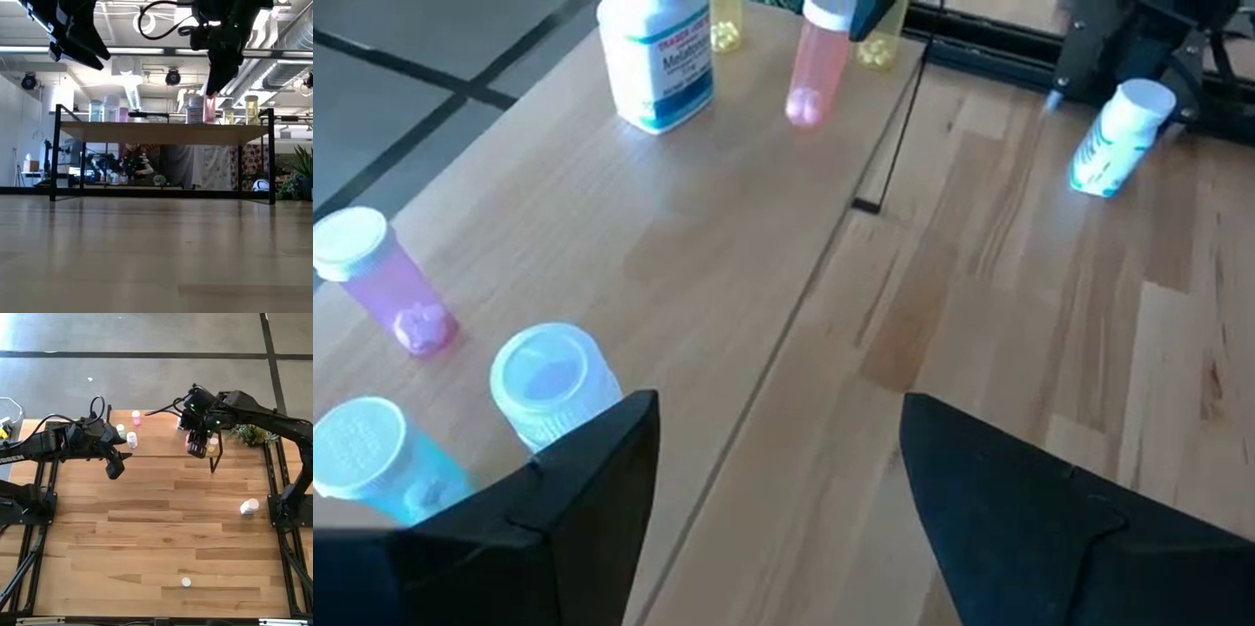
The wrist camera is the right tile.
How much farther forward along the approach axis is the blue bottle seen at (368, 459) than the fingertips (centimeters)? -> The blue bottle seen at (368, 459) is 2.7 cm ahead.
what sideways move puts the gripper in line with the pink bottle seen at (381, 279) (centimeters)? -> For the pink bottle seen at (381, 279): 13.3 cm left.
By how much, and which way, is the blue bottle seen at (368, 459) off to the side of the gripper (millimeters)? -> About 105 mm left.
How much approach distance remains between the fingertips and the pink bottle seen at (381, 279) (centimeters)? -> Roughly 8.9 cm ahead of the tips.
